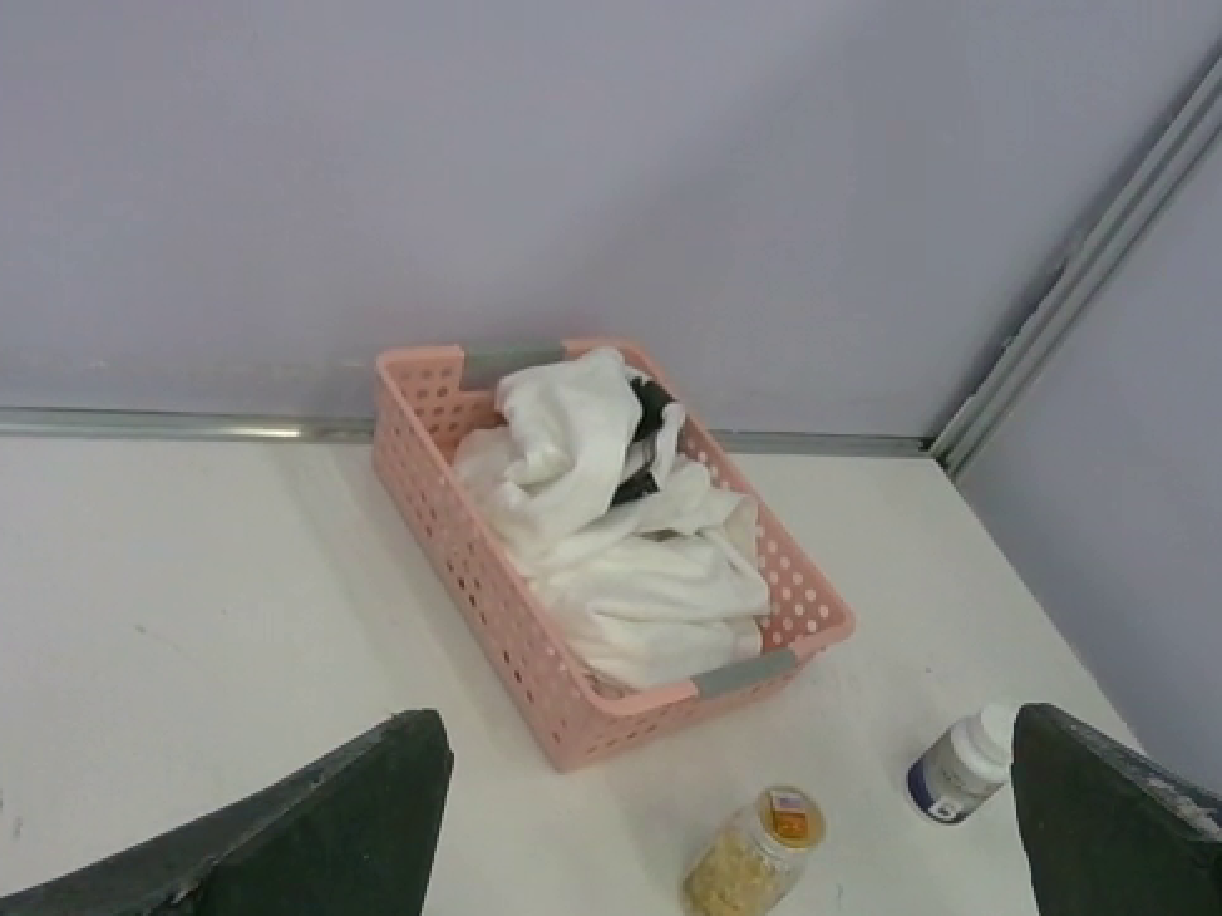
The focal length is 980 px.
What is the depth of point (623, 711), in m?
0.508
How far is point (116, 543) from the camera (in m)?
0.537
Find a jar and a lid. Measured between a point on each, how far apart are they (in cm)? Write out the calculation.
Jar: at (756, 859), depth ≈ 49.7 cm
Lid: at (789, 814), depth ≈ 49.5 cm
Difference across the image ≈ 2.9 cm
Depth difference = 49.7 − 49.5 = 0.2 cm
Distance = √(difference across the image² + depth difference²) = √(2.9² + 0.2²) = 2.9 cm
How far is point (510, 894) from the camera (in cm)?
50.7
